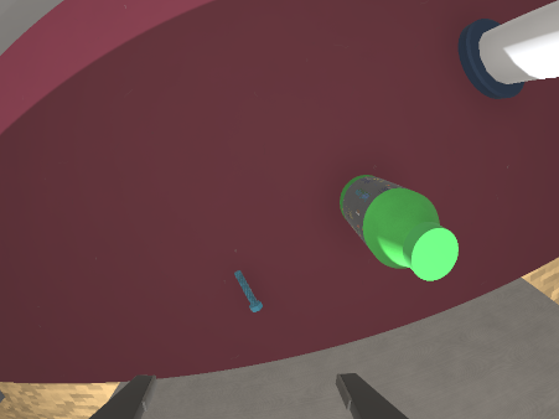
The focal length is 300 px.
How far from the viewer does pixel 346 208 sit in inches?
10.25

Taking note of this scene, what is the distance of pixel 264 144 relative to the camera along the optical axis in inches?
11.06

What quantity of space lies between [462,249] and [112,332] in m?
0.450

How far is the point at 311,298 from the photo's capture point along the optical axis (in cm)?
31.4

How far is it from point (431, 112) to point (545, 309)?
77.6cm

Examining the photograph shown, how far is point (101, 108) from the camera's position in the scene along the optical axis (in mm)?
271

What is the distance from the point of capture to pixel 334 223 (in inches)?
11.67

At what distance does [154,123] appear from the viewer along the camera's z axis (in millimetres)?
276

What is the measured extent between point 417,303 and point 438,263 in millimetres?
200

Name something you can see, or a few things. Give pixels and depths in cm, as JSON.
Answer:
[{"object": "bottle", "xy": [399, 227], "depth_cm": 16.7}, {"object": "bolt", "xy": [248, 293], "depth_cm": 30.3}]

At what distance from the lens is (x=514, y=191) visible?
0.285m

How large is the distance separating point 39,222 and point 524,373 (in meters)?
0.955

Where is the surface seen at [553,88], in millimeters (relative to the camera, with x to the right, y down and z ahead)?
(358, -165, 256)

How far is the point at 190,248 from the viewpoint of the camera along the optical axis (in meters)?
0.303

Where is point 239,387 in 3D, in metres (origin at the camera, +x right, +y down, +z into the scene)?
(-0.104, 0.506, 0.747)
